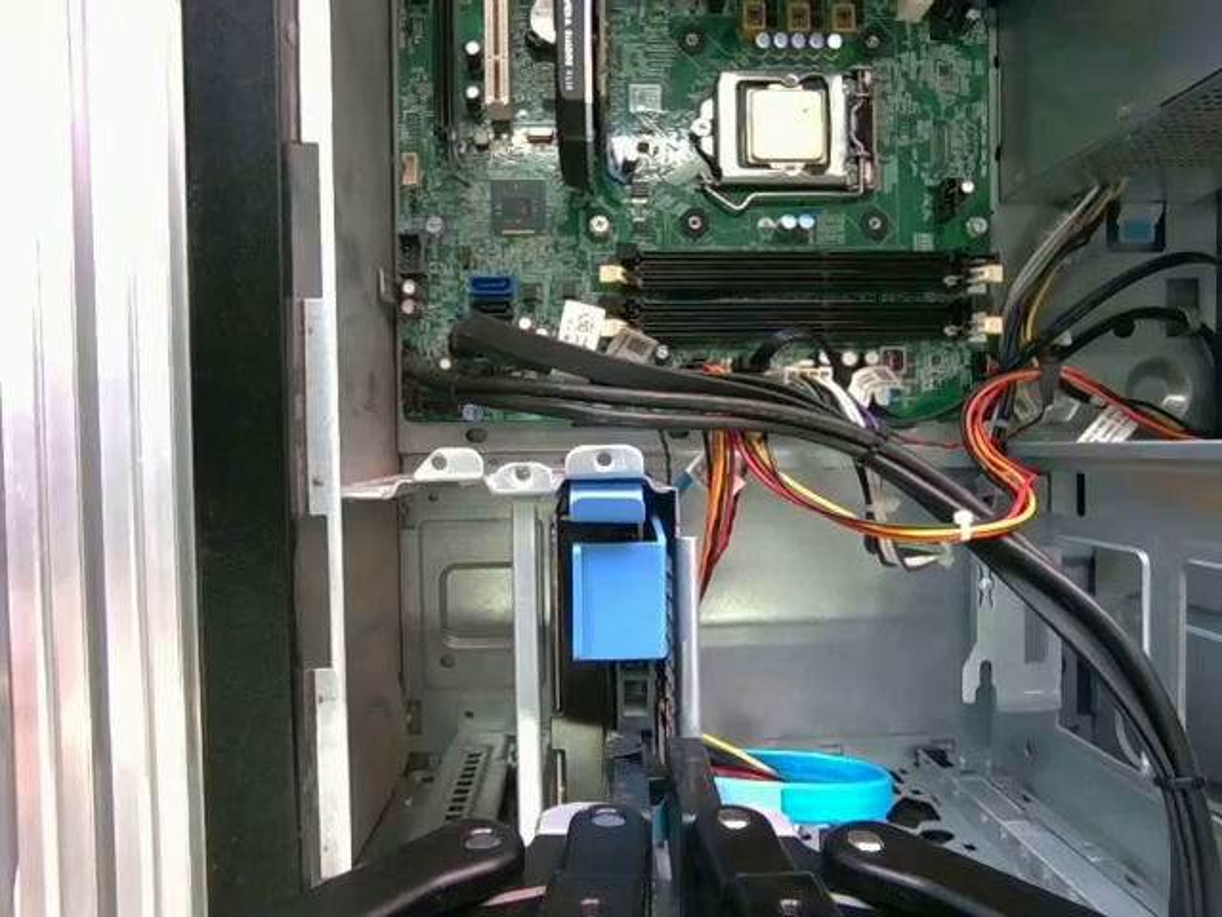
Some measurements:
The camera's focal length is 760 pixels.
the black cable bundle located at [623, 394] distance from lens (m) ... 0.24
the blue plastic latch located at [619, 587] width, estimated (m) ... 0.02
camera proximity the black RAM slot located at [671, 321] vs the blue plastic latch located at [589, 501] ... blue plastic latch
